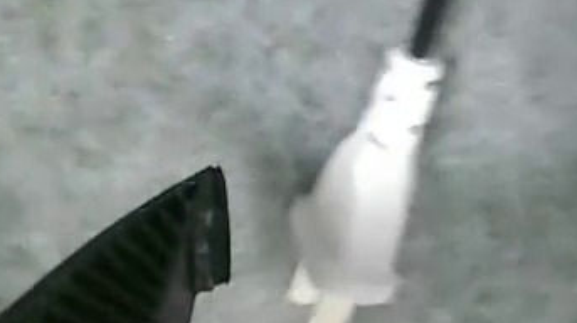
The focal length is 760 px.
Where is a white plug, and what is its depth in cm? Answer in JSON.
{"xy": [349, 224], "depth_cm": 12.6}
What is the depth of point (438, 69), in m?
0.12
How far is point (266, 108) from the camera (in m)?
0.13
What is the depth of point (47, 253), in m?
0.15
